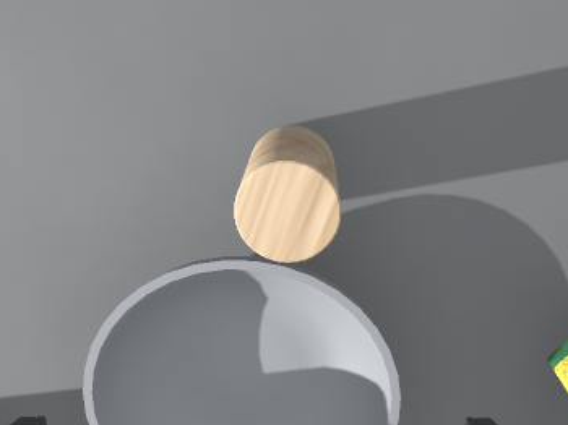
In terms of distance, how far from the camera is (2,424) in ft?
0.838

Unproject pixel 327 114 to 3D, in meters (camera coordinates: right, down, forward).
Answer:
(0.014, -0.031, 0.213)

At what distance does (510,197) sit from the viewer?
22.0cm

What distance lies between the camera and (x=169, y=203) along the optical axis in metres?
0.225

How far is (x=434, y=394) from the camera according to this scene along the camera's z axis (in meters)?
0.245

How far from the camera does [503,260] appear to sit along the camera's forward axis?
0.744ft

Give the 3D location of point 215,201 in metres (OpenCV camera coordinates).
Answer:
(-0.023, -0.003, 0.224)

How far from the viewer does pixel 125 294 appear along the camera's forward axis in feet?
0.774

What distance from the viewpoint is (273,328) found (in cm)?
23.4

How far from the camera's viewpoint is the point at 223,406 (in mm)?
245

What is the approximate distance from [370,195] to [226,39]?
68 mm

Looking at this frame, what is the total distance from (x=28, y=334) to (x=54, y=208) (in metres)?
0.052
